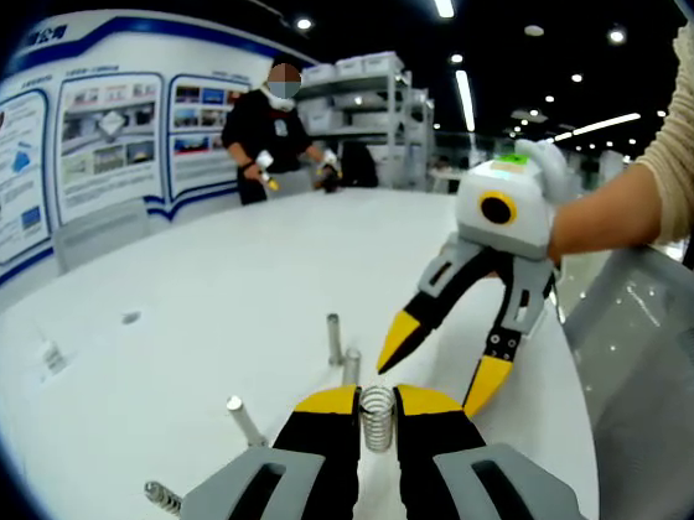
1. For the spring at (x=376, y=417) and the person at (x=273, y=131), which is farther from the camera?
The person is more distant.
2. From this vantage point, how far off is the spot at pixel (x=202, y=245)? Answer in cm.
Close to 64.3 cm.
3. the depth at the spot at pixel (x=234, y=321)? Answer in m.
It's about 0.328 m away.
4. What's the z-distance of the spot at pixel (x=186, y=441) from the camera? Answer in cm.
It's roughly 15.3 cm from the lens.
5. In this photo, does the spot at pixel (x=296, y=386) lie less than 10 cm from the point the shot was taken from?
No.
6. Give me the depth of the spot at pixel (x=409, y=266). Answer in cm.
It's 48.8 cm away.
